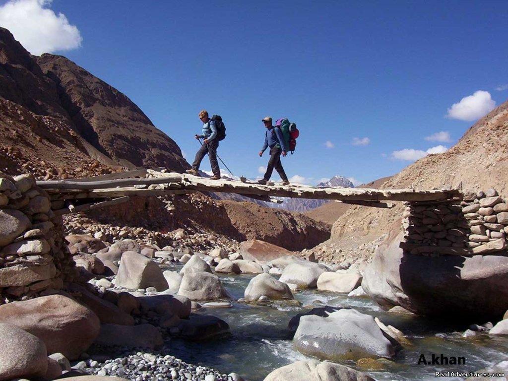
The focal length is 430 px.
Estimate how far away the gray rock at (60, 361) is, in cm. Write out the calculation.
Endpoints: (53, 353), (69, 370)
Real size ≈ 27.7 cm
Size in the image = √((69 - 53)² + (370 - 353)²) = 23 px
Distance from the camera = focal length · real size / size in the image = 430 · 27.7 / 23 = 517.9 cm
